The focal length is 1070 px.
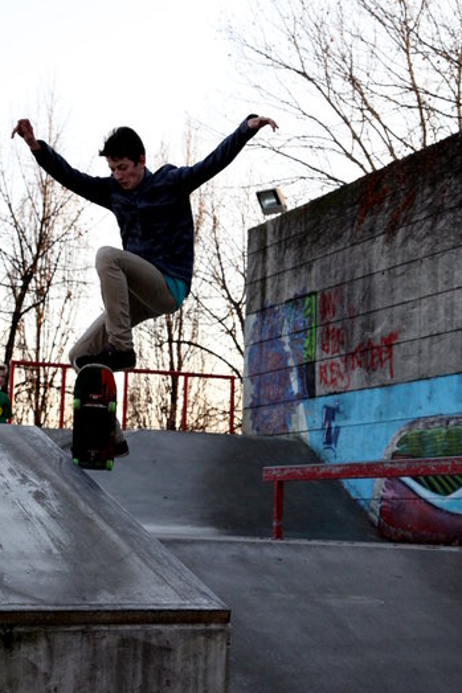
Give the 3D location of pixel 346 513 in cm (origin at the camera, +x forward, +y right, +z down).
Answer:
(1328, 141, 205)

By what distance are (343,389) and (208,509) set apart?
2794mm

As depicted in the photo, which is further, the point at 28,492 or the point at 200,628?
the point at 28,492

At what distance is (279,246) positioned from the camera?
626 inches

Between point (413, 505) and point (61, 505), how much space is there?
8.20 metres

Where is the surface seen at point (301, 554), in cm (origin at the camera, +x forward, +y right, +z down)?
(651, 42, 125)

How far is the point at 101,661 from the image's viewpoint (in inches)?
146

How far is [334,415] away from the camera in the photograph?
46.4 feet

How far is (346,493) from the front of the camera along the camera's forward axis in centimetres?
1376

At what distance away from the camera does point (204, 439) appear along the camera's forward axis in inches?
560

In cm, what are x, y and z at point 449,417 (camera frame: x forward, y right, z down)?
(1188, 240, 78)

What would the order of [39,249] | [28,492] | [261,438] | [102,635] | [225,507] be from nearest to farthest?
1. [102,635]
2. [28,492]
3. [225,507]
4. [261,438]
5. [39,249]

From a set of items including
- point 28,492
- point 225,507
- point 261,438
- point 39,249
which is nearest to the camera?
point 28,492

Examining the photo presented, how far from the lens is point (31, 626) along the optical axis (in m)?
3.61

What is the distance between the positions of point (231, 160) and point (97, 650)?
94.7 inches

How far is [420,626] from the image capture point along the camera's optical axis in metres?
5.80

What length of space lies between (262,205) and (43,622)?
12.6 m

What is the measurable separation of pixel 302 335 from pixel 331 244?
138cm

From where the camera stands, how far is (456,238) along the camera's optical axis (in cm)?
1221

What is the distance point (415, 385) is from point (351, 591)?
22.0ft

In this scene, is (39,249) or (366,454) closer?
(366,454)

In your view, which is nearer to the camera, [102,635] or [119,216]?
[102,635]

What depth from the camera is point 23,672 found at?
359cm
